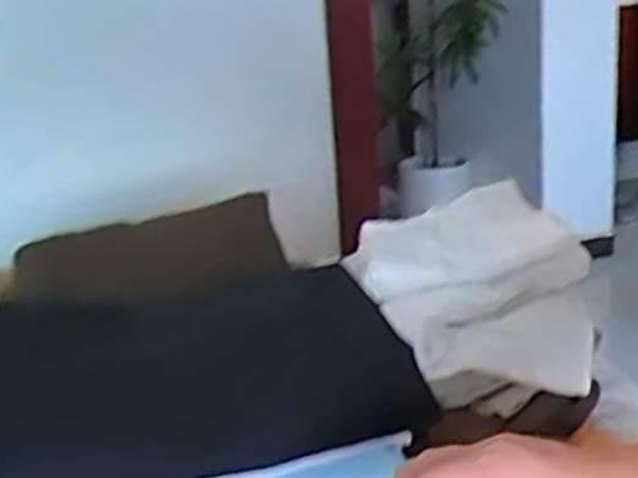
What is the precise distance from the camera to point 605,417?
691 mm

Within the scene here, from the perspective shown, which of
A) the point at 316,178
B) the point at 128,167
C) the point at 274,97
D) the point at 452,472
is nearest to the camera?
the point at 452,472

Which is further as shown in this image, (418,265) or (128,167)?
(128,167)

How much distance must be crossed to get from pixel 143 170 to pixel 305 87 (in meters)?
0.30

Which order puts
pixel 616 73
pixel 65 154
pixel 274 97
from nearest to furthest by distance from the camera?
pixel 65 154, pixel 274 97, pixel 616 73

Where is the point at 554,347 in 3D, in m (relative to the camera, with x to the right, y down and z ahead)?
(0.176, 0.081, 0.653)

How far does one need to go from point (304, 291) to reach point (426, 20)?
236.5cm

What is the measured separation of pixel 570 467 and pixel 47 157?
2.758 feet

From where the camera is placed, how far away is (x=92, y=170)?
3.691ft

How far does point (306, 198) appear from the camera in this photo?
1.54 metres

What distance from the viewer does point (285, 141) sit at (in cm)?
140.5

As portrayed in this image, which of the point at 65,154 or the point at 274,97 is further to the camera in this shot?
the point at 274,97

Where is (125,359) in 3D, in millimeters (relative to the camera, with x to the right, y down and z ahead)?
(-112, 70, 515)

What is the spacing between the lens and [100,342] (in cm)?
51.7

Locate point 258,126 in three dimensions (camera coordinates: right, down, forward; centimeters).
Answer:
(-9.2, -17.0, 134.2)

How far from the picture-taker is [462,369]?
639 mm

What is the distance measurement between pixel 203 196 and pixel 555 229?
0.74 meters

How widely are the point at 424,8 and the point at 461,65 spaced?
0.23 meters

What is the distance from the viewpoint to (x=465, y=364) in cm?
64.0

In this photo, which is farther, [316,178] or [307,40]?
[316,178]

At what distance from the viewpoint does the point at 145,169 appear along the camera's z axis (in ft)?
3.91

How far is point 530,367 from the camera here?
64.7cm

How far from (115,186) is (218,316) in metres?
0.69
